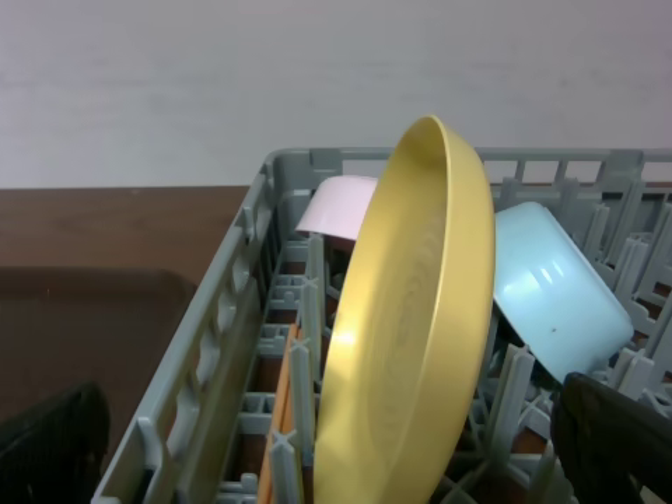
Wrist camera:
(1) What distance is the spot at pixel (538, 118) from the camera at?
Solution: The spot at pixel (538, 118) has a depth from the camera of 21.9 in.
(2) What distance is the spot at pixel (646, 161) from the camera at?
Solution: The spot at pixel (646, 161) has a depth from the camera of 16.8 in.
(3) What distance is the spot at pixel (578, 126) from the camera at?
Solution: The spot at pixel (578, 126) has a depth from the camera of 22.2 in.
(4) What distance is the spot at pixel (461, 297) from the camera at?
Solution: The spot at pixel (461, 297) has a depth from the camera of 4.8 in.
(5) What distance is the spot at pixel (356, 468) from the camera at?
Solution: The spot at pixel (356, 468) has a depth from the camera of 9.0 in.
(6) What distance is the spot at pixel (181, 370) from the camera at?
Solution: The spot at pixel (181, 370) has a depth from the camera of 8.0 in.
